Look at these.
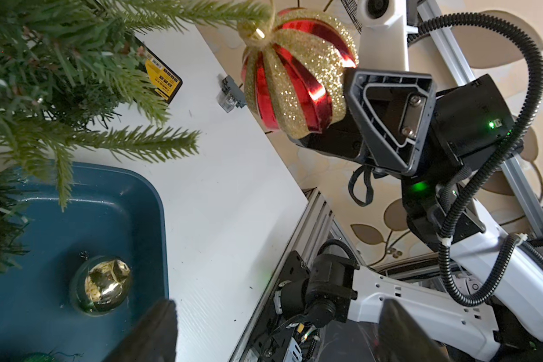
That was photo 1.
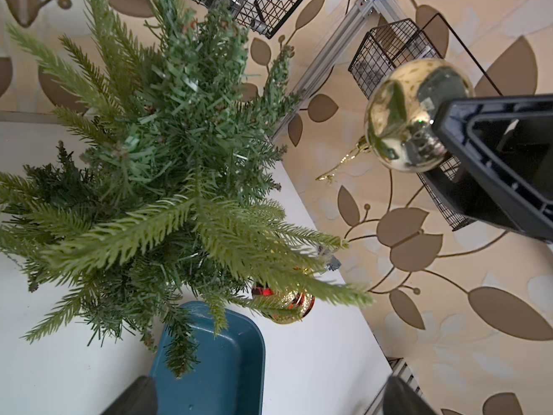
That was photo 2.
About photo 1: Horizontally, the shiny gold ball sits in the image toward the left.
